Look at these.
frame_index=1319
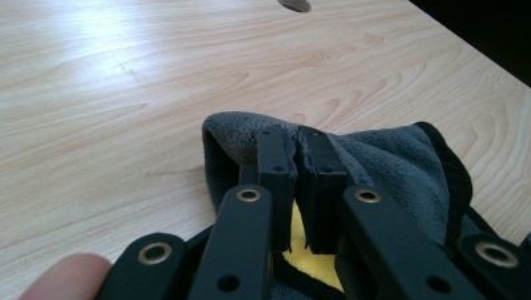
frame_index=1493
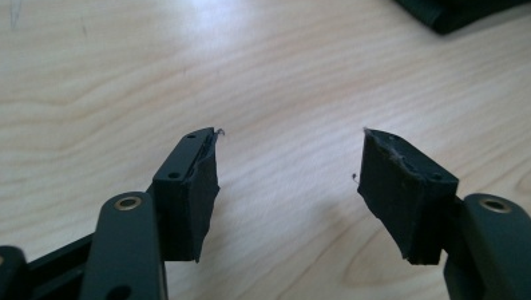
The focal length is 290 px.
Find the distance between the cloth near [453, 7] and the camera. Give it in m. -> 0.178 m
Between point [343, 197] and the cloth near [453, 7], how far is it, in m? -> 0.147 m
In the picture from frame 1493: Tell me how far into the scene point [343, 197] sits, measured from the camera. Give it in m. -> 0.122 m
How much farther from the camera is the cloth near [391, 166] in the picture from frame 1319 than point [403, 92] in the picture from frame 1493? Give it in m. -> 0.049 m
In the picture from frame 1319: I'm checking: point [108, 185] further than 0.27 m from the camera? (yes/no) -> no
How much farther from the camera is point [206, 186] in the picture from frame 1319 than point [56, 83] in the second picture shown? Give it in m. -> 0.055 m
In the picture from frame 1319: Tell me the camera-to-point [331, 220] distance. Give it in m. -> 0.084 m
